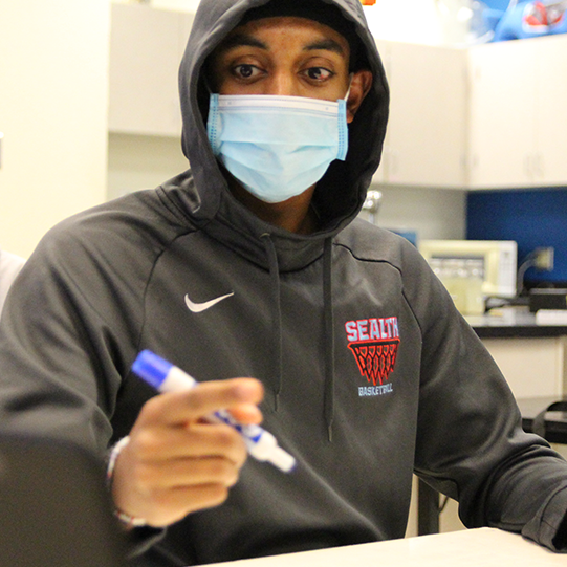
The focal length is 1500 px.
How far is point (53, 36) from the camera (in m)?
3.40
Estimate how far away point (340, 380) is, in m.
1.60
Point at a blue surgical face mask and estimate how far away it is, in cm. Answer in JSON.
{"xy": [277, 140], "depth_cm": 163.4}
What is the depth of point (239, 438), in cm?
110.2
